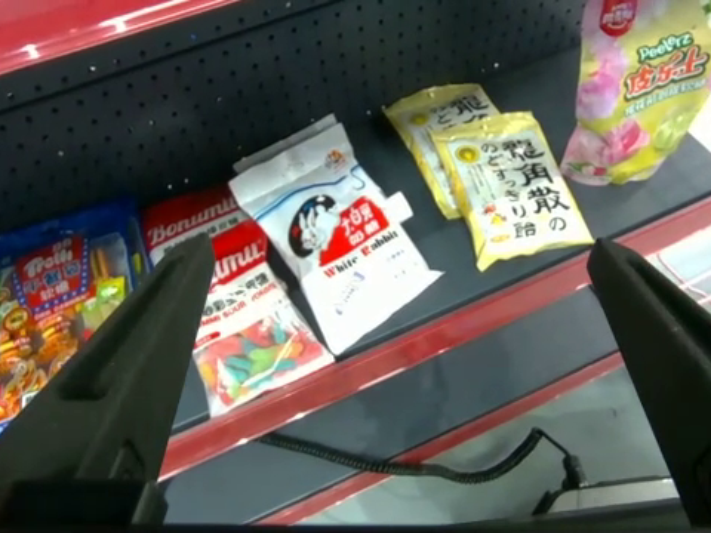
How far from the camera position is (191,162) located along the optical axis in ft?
1.91

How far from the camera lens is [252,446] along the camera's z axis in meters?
0.83

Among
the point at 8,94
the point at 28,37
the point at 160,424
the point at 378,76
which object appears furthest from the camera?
the point at 378,76

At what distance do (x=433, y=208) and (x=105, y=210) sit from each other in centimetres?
37.1

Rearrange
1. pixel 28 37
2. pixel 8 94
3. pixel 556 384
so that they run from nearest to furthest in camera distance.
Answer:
pixel 28 37, pixel 8 94, pixel 556 384

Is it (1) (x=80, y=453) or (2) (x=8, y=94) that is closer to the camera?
(1) (x=80, y=453)

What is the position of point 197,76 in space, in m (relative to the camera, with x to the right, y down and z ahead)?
(-0.164, -0.197, 0.513)

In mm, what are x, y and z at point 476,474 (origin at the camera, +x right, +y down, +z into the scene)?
(208, 361, 828)

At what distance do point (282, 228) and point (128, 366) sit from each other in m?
0.42

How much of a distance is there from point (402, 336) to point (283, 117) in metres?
0.30

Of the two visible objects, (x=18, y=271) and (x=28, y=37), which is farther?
(x=18, y=271)

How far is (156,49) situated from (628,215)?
529 mm

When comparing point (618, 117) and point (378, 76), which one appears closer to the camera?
point (618, 117)

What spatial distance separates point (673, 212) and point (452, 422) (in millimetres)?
477

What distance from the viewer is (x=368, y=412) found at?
84.3cm

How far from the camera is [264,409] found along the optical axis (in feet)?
1.55

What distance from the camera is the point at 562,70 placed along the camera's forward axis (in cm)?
65.3

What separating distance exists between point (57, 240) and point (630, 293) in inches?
22.69

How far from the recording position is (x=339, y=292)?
490 millimetres

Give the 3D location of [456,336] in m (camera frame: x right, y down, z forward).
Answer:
(0.109, 0.077, 0.520)

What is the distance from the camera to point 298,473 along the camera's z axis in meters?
0.80

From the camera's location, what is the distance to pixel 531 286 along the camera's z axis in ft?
1.70

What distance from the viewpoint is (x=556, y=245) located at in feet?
1.69
